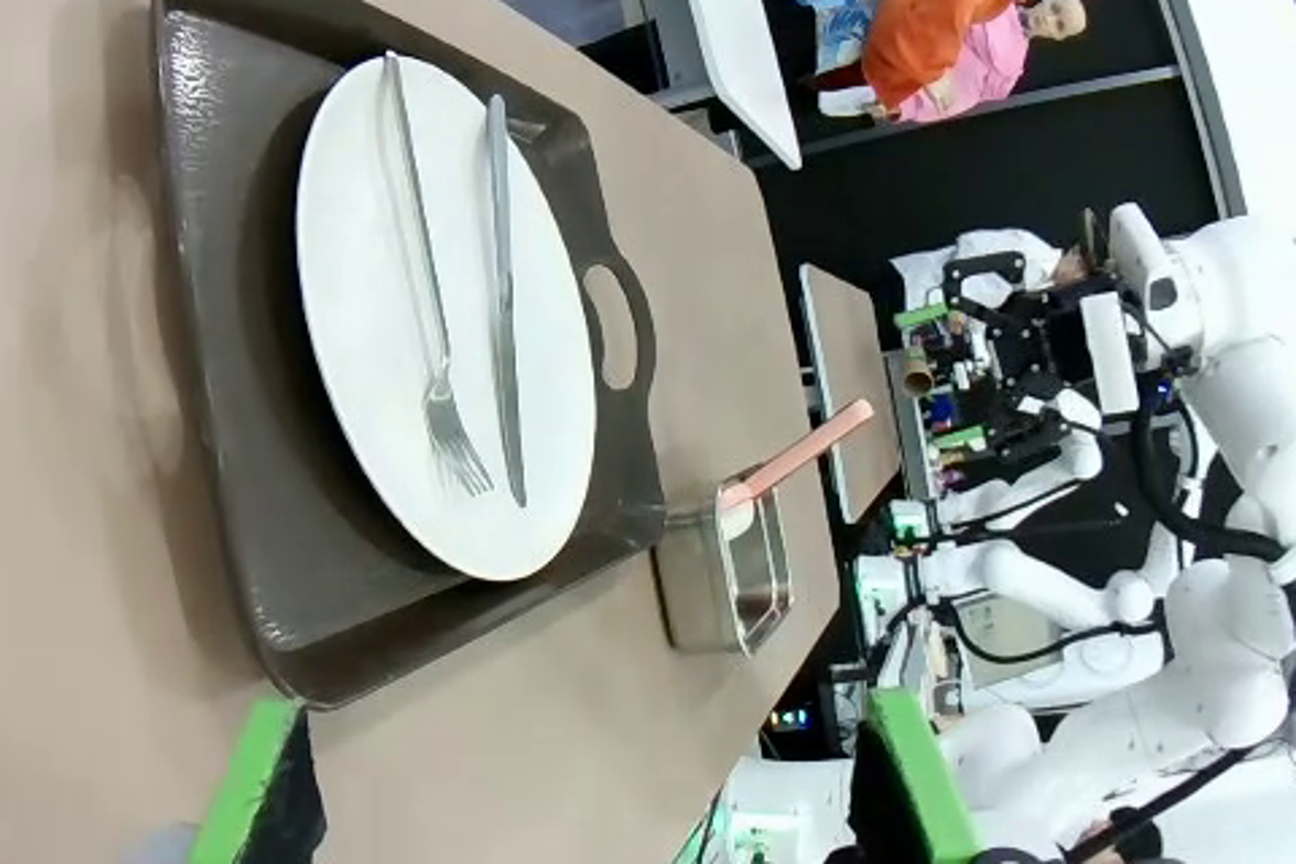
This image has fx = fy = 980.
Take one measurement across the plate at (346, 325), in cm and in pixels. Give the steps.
Actual size: about 25.3 cm
Edge pixels: (356, 68), (536, 572)
Size in the image = sqrt((536 - 356)^2 + (572 - 68)^2) = 535 px
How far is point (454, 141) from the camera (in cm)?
48.4
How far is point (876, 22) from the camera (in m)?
2.02
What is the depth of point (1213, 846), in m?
3.42
